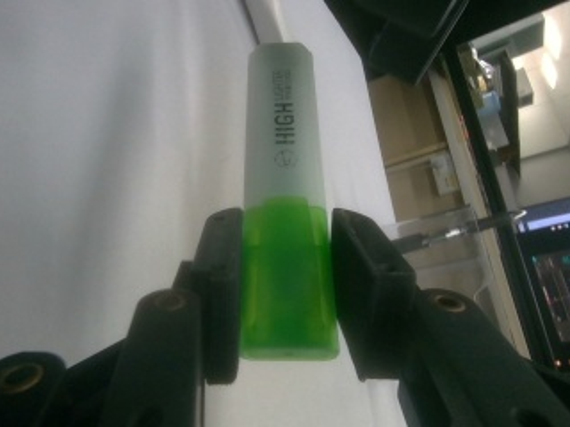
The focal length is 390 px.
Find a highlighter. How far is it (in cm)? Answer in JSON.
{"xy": [287, 324], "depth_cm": 7.8}
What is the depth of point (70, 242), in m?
0.13
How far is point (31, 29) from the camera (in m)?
0.13
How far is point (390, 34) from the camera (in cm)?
16.5
